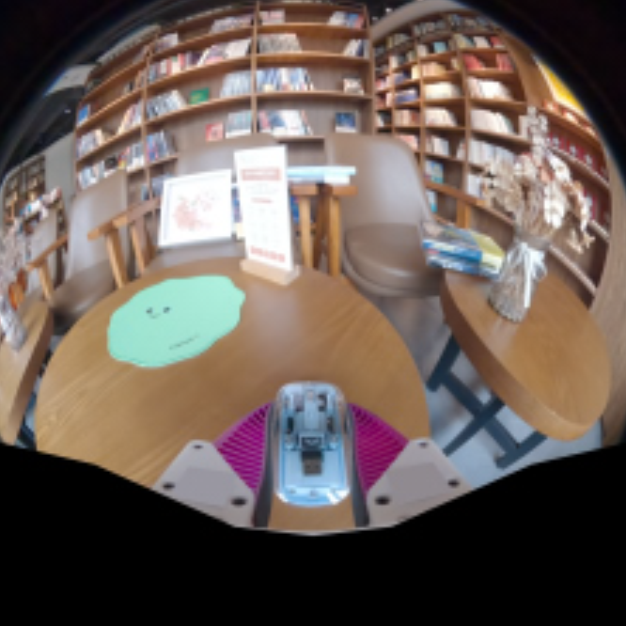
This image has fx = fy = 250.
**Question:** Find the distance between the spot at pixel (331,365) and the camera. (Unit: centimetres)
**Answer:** 27.2

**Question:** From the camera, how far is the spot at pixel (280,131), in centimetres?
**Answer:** 141.5

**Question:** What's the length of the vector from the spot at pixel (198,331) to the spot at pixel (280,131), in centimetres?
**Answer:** 173.7

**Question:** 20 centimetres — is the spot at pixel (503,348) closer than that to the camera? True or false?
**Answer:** False

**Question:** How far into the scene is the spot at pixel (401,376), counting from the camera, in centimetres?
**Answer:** 25.6

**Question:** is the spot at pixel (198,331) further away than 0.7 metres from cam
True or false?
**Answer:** False

